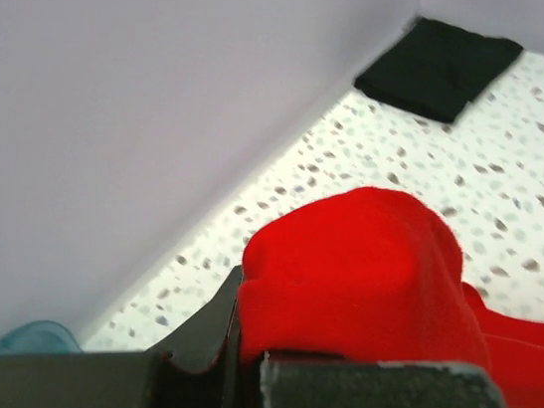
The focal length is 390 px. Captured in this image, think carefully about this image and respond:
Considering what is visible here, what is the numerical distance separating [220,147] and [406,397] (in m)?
0.628

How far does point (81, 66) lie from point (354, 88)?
1.701ft

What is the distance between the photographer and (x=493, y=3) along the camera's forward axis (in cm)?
76.5

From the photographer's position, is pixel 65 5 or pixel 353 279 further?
pixel 65 5

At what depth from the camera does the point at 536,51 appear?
2.500 ft

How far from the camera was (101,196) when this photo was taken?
53.2 cm

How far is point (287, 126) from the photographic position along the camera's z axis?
2.420 feet

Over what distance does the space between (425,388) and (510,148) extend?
2.281 ft

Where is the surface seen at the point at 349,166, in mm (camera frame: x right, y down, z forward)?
(134, -64, 668)

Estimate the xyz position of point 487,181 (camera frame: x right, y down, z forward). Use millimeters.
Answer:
(331, -34, 587)

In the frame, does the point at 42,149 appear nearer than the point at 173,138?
Yes

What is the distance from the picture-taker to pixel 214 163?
2.131ft

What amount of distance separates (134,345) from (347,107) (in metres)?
0.561

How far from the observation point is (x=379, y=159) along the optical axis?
0.661 metres

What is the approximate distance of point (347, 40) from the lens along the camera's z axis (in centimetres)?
74.9

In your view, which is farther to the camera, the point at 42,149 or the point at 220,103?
the point at 220,103

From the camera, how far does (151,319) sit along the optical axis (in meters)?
0.584

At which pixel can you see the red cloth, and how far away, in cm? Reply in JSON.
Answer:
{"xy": [360, 268], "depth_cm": 8.1}
